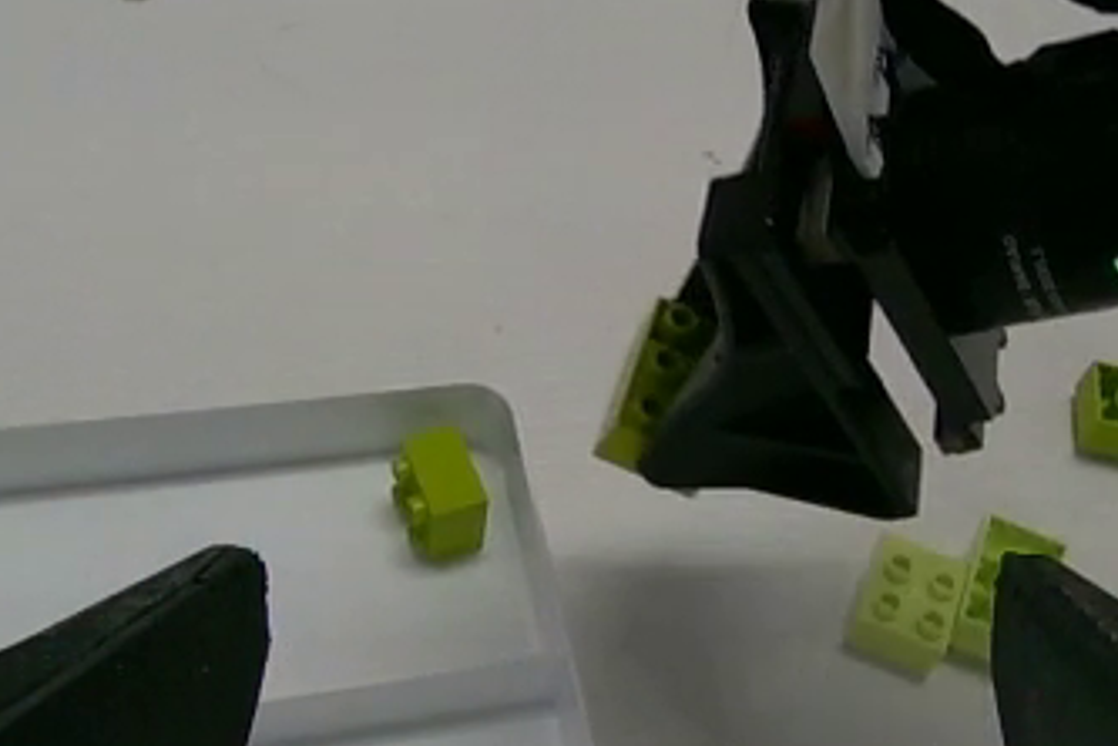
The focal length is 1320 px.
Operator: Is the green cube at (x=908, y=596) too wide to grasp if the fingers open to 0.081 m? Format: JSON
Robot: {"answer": false}
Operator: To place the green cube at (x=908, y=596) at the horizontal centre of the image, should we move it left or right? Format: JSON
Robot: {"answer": "left"}
